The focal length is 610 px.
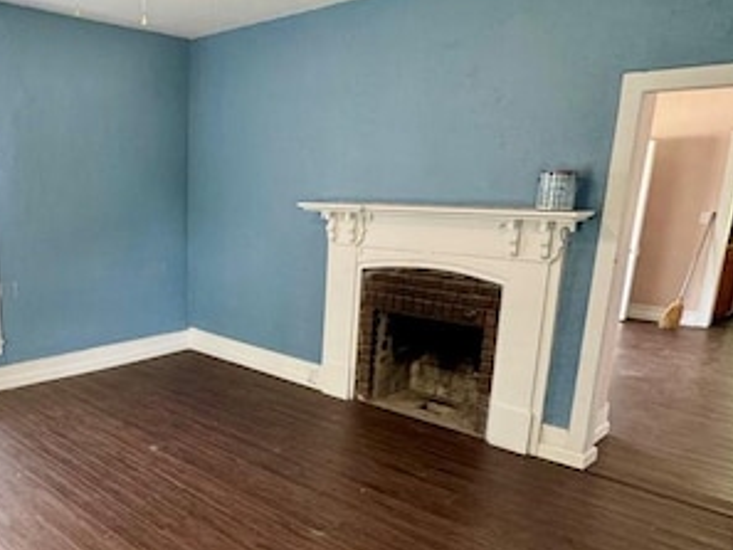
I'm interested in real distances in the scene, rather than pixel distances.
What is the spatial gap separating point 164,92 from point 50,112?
43.3 inches

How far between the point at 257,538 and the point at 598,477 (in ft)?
6.41

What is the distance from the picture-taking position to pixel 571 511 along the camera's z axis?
322 centimetres

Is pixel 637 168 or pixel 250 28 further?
pixel 250 28

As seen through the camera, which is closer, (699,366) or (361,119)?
(361,119)

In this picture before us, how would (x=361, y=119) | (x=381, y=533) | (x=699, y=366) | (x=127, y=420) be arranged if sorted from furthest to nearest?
(x=699, y=366)
(x=361, y=119)
(x=127, y=420)
(x=381, y=533)

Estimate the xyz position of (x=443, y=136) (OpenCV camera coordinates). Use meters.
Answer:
(0.38, -0.82, 4.11)

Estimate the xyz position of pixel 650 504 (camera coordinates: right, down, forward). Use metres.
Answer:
(1.30, 1.15, 3.39)

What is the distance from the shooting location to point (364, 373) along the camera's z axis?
447 centimetres

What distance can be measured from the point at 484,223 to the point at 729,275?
510 cm

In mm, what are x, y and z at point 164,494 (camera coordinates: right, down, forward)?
(-1005, 1095, 2806)

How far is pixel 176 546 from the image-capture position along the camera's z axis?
2410 mm

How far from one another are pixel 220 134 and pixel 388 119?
1582 mm

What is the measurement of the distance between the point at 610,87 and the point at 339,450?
235 centimetres

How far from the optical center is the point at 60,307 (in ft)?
14.3

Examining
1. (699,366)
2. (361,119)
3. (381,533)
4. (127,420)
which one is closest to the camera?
(381,533)

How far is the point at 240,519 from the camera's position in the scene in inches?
106

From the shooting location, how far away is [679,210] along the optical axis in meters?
8.16

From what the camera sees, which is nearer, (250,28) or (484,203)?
(484,203)

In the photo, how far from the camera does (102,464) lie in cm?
302

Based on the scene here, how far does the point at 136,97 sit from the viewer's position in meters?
4.82

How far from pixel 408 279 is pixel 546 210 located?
96 cm

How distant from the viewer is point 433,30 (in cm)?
407
